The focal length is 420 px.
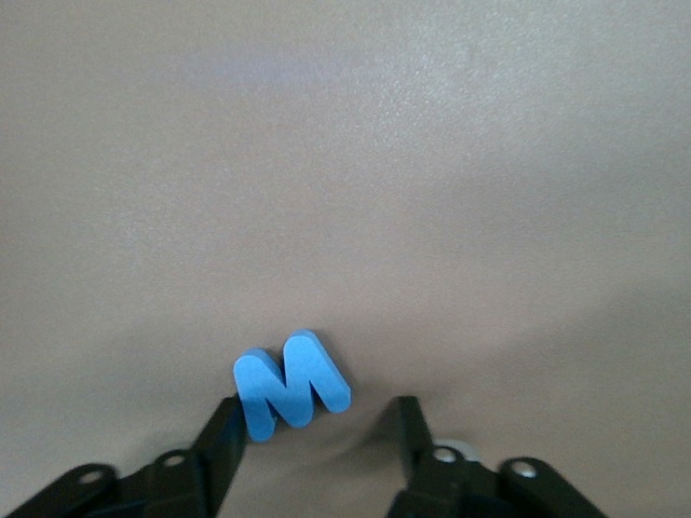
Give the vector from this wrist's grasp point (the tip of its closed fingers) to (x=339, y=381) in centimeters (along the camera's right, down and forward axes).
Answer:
(0.8, -1.8, -1.8)

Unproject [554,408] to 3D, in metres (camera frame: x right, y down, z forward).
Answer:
(0.076, 0.055, 0.153)

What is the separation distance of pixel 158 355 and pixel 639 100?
195 mm

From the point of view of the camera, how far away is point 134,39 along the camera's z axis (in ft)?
0.479

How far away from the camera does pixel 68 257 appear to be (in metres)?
0.154

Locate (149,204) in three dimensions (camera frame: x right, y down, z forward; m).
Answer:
(-0.072, -0.020, 0.151)

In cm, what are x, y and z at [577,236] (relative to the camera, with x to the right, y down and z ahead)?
(8.1, -0.8, 14.7)

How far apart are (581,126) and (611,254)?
0.151 feet

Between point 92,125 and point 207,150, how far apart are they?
43 mm

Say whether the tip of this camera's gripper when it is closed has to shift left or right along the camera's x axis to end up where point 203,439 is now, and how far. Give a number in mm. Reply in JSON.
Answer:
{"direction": "left", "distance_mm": 32}

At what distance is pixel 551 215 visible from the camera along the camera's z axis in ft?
0.481

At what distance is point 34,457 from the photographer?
0.162 meters

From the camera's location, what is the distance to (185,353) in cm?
15.6

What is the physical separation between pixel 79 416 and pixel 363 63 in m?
0.169

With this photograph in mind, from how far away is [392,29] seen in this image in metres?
0.143

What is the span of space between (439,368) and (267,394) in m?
0.063

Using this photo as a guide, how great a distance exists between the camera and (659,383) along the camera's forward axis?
15.1 cm

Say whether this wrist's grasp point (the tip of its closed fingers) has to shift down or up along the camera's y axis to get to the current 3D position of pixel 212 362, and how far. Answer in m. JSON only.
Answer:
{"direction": "up", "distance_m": 0.022}

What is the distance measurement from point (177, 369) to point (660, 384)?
0.585 ft

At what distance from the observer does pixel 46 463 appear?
16.2 cm

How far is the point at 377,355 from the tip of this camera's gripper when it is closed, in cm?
3.4

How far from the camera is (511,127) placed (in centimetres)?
14.4
